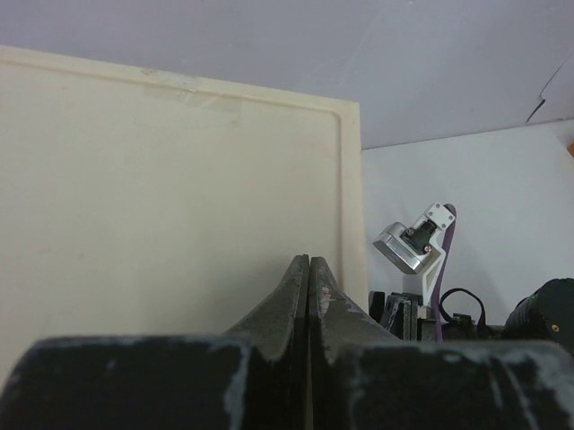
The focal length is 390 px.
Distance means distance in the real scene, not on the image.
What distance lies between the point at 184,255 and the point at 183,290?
12 mm

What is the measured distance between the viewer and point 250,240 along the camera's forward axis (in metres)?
0.144

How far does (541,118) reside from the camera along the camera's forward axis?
538 mm

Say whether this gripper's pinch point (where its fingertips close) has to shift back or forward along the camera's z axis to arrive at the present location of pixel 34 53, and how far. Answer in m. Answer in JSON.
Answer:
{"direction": "forward", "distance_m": 0.021}

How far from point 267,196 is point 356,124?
0.057 metres

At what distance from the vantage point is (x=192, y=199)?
0.149 meters

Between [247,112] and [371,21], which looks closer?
[247,112]

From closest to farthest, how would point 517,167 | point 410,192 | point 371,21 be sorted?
point 371,21, point 410,192, point 517,167

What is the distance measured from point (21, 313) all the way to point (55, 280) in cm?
1.3

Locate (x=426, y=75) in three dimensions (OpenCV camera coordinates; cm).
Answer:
(14.6, -14.6, 39.7)

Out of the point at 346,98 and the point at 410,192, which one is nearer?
the point at 346,98

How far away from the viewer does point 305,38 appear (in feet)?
1.042

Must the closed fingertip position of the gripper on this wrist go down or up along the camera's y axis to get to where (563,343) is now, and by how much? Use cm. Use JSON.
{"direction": "down", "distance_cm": 5.6}

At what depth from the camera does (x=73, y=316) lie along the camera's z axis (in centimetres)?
12.7

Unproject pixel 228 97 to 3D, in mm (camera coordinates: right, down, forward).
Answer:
(-25, -52, 173)

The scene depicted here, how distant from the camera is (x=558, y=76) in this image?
0.462 metres

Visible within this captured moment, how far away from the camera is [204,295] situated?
0.134 m

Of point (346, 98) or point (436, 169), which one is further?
point (436, 169)

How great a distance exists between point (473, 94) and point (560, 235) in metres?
0.207

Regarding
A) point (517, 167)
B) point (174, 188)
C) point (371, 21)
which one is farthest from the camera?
point (517, 167)

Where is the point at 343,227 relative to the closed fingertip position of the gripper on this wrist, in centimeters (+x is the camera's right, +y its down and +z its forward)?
(1.3, -1.4, 0.3)

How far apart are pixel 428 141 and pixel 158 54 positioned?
0.349 metres

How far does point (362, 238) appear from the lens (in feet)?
0.494

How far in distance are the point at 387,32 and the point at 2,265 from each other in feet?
1.063

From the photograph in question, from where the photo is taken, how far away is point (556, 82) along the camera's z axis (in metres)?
0.474

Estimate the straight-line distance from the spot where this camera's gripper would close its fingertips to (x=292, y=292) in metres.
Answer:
0.045

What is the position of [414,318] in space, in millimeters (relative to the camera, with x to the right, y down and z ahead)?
(90, 72, 265)
